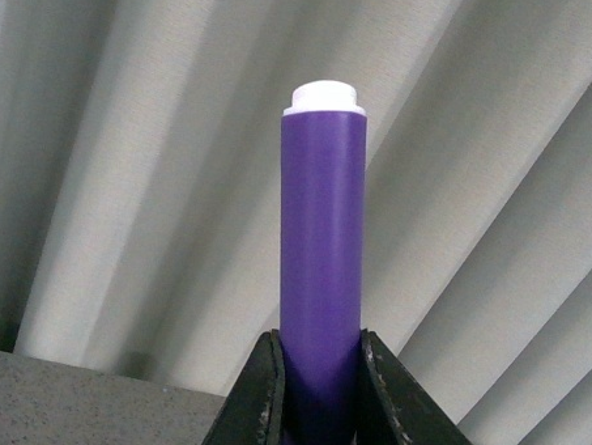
[request] Depth of the spot at pixel (96, 151) from the viewer? Round it. Tell me briefly.
[reply] Somewhere near 0.35 metres.
[request] What's the distance from my viewpoint to the spot at pixel (574, 318)? Round it. Tell me briefly.
[reply] Around 0.55 metres.
[request] how far away is the spot at pixel (238, 401) from the spot at pixel (554, 401)
Round it. Tell me briefly.
[reply] Straight line: 0.61 metres.
[request] distance the spot at pixel (422, 246) and the spot at pixel (255, 68)
Round it. Tell me briefly.
[reply] Estimated: 0.20 metres.
[request] Estimate the camera's range to the spot at pixel (360, 344). Round it. Answer in a sentence.
[reply] The camera is 0.09 metres from the spot at pixel (360, 344).
[request] i need the depth for the spot at pixel (422, 246)
Round it. Tell me briefly.
[reply] 0.44 metres or so.
